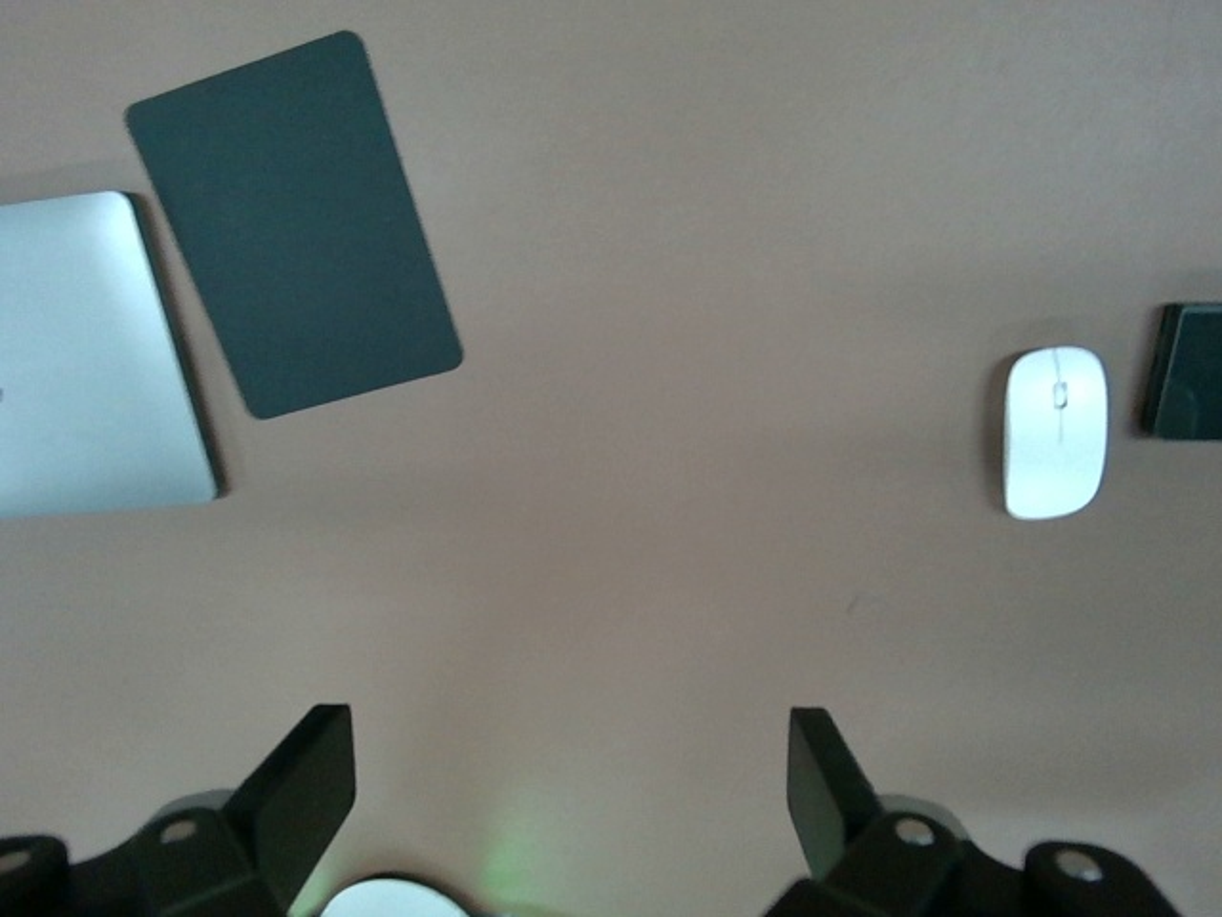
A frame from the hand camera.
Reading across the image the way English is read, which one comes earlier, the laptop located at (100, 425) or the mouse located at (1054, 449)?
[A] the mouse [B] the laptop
[B]
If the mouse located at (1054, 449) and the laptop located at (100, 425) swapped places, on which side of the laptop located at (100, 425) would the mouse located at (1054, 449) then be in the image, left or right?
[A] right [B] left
[B]
